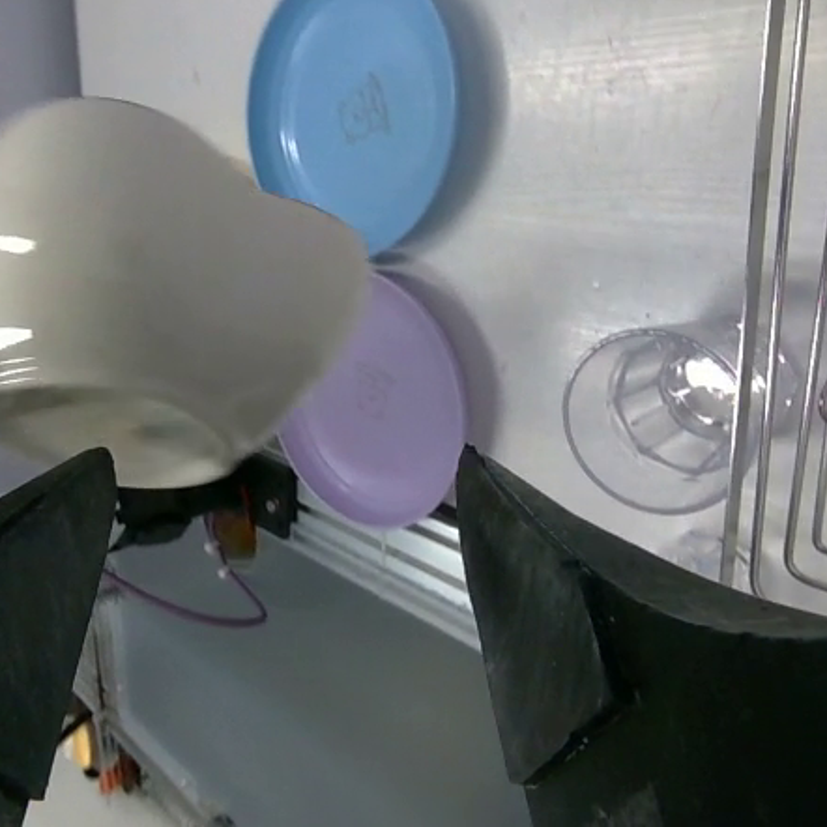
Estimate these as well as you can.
To end up at the dish rack at x=799, y=541, does the purple plate at x=375, y=435 have to move farther from the camera or closer to it?
=> Closer
For the purple plate at x=375, y=435 to end up at the dish rack at x=799, y=541, does it shift right or left?
=> Right
